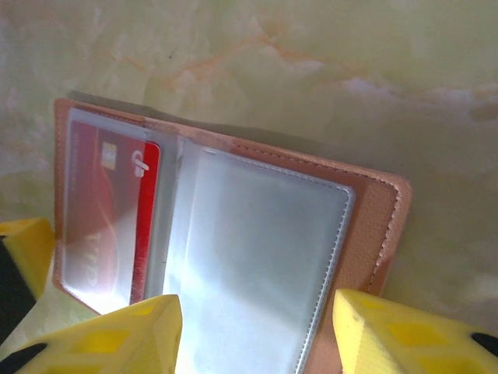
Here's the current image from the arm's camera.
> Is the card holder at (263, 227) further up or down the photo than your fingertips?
up
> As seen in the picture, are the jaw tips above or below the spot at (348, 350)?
above
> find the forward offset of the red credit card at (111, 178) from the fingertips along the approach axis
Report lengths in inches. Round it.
2
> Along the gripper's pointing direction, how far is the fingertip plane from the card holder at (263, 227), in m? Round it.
0.02
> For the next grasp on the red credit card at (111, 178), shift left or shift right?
left
